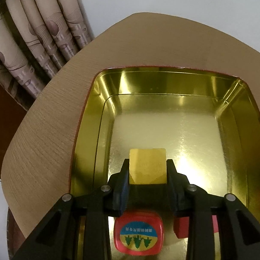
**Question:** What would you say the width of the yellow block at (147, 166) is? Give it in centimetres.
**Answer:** 3

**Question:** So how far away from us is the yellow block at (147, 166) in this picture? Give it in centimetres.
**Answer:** 10

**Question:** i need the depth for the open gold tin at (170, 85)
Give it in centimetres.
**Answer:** 15

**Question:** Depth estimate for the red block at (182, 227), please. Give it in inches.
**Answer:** 4

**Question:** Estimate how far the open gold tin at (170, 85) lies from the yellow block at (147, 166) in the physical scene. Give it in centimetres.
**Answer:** 10

